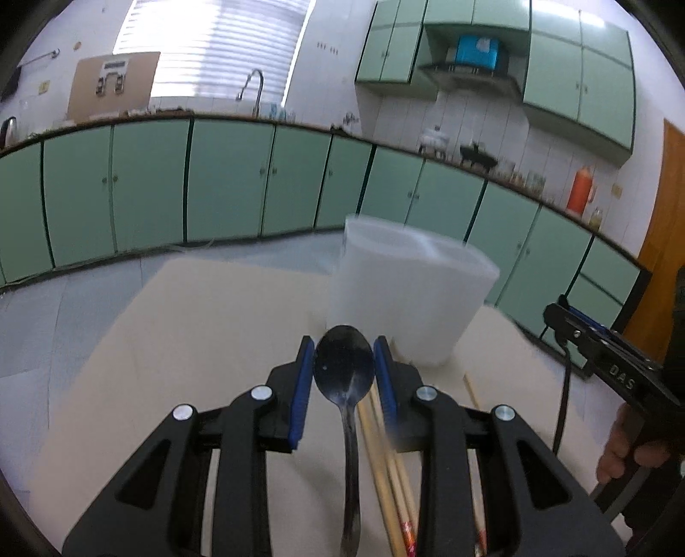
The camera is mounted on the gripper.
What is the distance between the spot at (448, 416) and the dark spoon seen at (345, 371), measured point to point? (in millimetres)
around 50 millimetres
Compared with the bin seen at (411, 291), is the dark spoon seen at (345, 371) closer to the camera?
yes
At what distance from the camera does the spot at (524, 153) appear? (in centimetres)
around 149 centimetres
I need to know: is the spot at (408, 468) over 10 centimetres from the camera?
yes
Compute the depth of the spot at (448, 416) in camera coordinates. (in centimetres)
around 7 centimetres
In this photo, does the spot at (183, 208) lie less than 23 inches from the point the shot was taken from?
no
